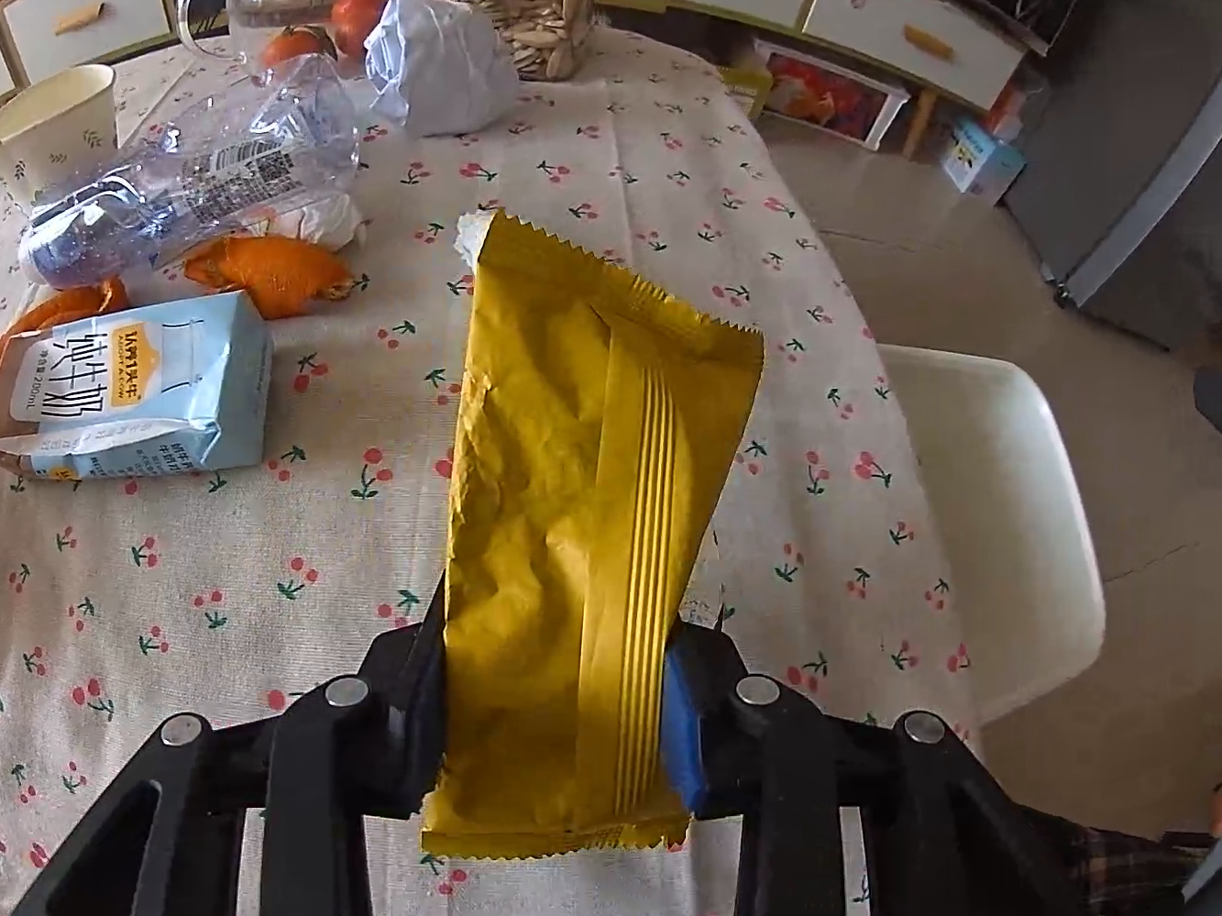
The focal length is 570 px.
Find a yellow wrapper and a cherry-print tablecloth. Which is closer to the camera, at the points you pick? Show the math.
Yellow wrapper: pixel (592, 502), depth ~ 10.0 cm
Cherry-print tablecloth: pixel (198, 575), depth ~ 15.0 cm
Depths: 10.0 < 15.0
Closer to the camera: yellow wrapper
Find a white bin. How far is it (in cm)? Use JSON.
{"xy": [1014, 520], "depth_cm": 32.4}
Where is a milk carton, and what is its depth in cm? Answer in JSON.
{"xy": [134, 396], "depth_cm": 14.9}
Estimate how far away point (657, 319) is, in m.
0.108
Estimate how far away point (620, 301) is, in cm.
10.8
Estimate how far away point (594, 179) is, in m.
0.245
